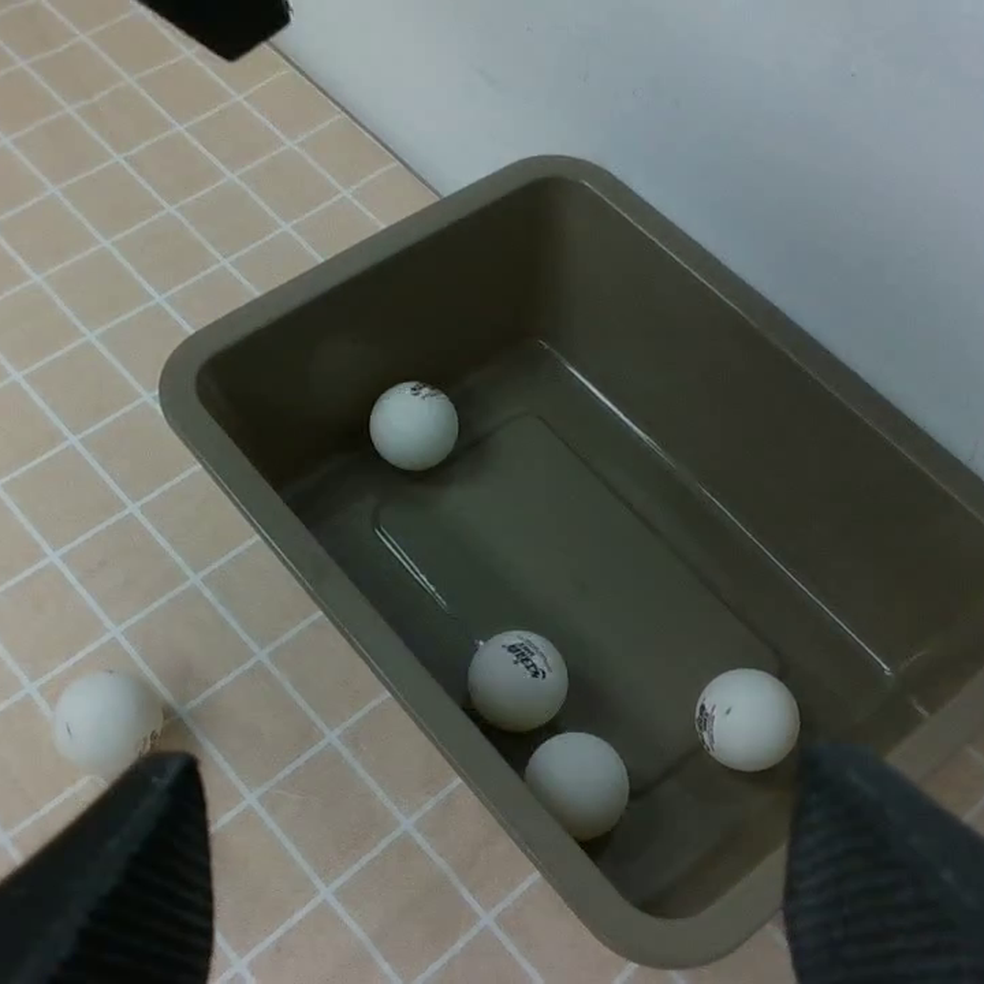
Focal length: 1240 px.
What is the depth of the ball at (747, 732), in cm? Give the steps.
True span ≈ 3.9 cm
Edge pixels: (747, 668), (747, 771)
Span in pixels = 771 − 668 = 103 px
Distance from the camera = focal length × true span / span in pixels = 1240 × 3.9 / 103 = 47.0 cm
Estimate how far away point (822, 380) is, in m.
0.494
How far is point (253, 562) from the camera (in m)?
0.541
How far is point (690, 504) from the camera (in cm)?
56.6
